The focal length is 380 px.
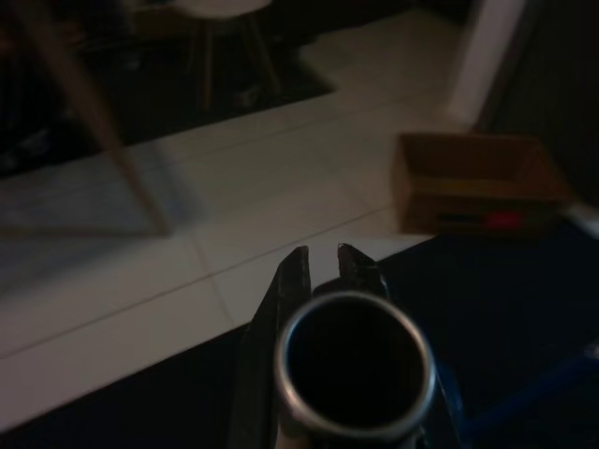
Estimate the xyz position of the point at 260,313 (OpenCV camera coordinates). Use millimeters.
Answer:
(-9, 21, 89)

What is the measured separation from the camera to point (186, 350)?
93.9cm

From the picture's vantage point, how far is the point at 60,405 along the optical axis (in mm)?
860

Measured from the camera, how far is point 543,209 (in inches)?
40.78

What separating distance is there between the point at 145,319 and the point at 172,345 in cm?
11.4

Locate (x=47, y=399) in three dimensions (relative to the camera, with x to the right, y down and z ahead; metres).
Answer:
(-0.582, 0.400, 0.869)

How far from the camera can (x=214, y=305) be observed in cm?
103.5

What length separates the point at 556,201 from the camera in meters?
1.01

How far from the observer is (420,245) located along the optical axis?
3.733ft

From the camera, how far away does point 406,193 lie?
108.0 cm

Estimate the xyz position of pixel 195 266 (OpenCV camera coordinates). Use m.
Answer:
(-0.306, 0.115, 1.117)

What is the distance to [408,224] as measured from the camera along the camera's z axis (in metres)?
1.14

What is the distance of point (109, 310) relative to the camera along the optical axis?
39.74 inches
